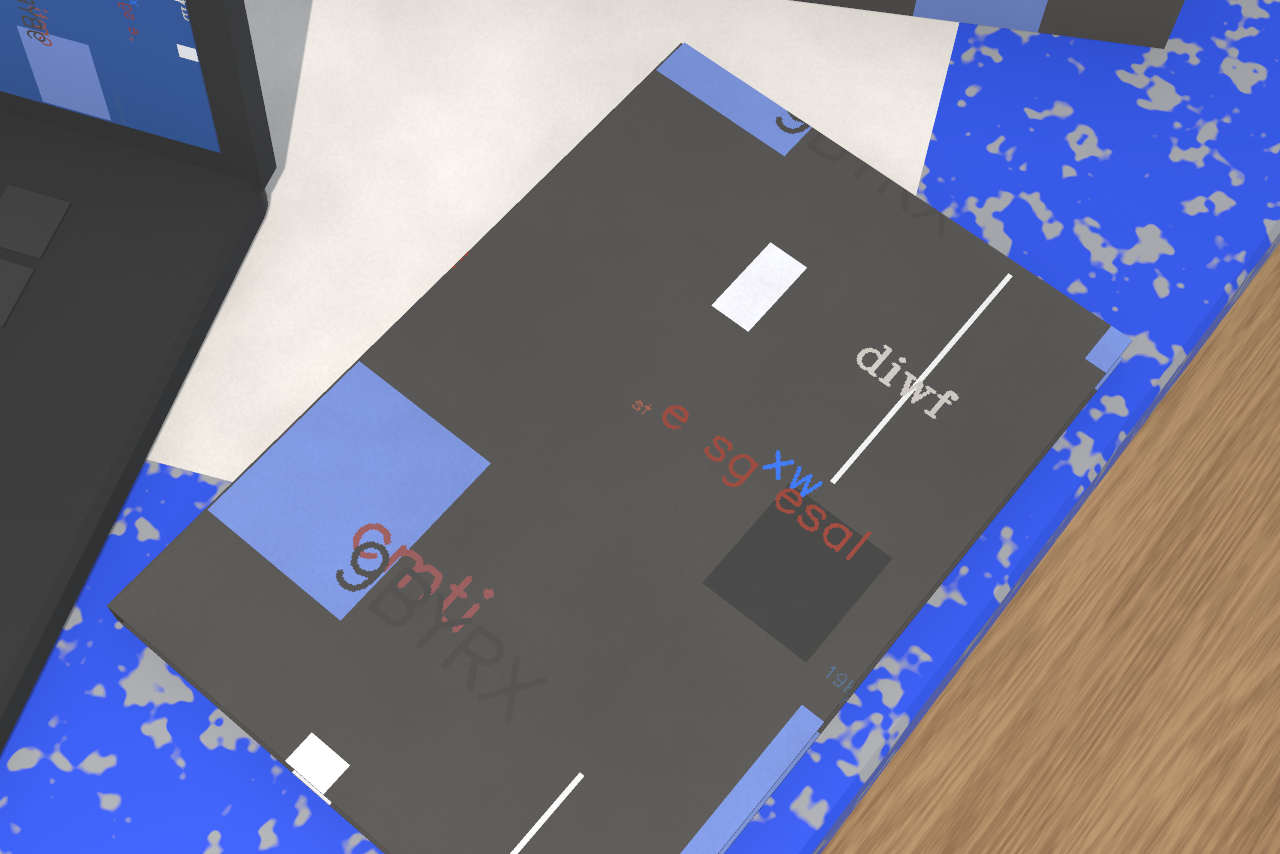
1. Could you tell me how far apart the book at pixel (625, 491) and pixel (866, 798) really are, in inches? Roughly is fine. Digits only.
29
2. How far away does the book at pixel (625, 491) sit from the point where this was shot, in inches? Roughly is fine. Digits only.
16
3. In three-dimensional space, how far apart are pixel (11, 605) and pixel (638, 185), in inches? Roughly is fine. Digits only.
7
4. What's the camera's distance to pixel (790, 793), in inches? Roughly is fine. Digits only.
15
